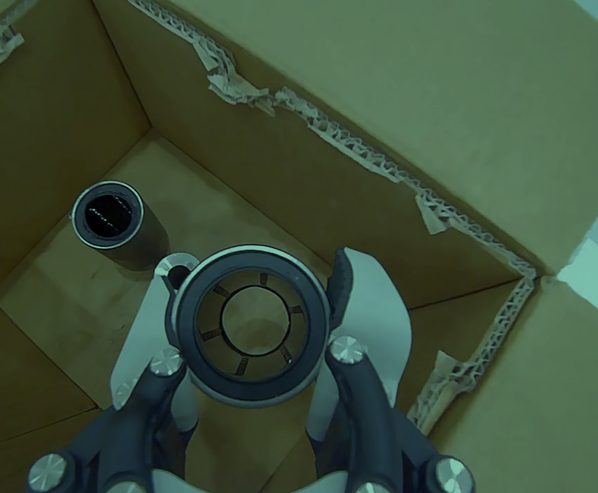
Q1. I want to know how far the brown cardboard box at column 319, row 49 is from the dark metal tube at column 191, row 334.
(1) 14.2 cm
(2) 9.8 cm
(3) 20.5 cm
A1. (1)

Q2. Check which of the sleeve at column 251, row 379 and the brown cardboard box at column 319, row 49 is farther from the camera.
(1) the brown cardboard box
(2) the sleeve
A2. (1)

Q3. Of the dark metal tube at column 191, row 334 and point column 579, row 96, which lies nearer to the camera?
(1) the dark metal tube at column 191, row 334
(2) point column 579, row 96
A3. (1)

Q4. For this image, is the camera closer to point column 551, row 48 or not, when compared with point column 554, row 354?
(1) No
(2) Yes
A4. (1)

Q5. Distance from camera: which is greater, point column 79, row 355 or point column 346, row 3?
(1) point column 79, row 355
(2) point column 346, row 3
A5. (1)

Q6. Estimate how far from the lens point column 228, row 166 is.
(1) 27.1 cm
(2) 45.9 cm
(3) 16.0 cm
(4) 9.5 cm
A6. (1)

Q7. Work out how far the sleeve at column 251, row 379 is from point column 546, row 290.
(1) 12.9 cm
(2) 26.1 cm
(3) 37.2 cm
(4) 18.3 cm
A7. (1)

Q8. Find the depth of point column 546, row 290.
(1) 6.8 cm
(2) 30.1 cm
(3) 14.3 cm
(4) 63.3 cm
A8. (3)

